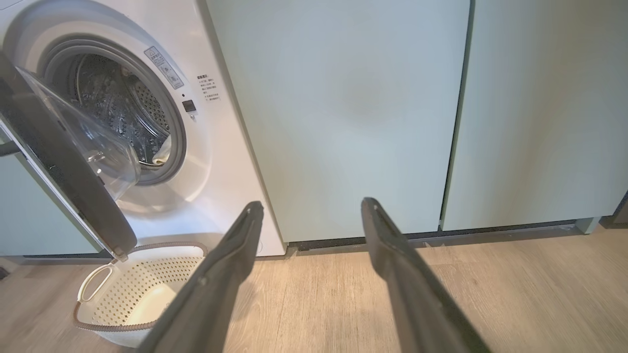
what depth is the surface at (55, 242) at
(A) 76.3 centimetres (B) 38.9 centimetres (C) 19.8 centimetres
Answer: A
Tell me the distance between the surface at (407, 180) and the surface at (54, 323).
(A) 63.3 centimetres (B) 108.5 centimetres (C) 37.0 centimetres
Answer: B
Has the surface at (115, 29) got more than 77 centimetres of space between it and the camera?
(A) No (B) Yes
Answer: A
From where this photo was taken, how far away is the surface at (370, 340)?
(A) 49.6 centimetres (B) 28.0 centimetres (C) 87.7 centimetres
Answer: A
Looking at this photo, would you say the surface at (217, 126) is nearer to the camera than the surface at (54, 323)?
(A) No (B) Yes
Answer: B
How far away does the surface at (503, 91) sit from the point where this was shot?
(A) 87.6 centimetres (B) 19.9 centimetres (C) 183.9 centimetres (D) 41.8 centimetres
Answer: D
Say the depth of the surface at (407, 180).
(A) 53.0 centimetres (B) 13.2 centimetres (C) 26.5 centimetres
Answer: A
